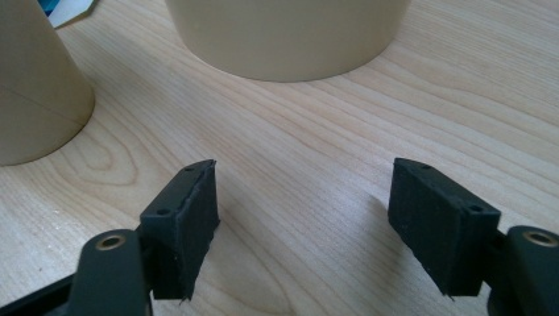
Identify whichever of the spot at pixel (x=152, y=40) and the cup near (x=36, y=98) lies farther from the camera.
The spot at pixel (x=152, y=40) is more distant.
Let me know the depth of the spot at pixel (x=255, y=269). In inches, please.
The camera is 4 in from the spot at pixel (x=255, y=269).
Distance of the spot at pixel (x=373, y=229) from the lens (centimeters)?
Its depth is about 10 cm.
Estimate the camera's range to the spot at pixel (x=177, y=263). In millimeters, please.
That's 63 mm.
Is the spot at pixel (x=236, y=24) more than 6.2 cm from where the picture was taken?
yes
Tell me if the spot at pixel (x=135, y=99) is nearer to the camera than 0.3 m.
yes
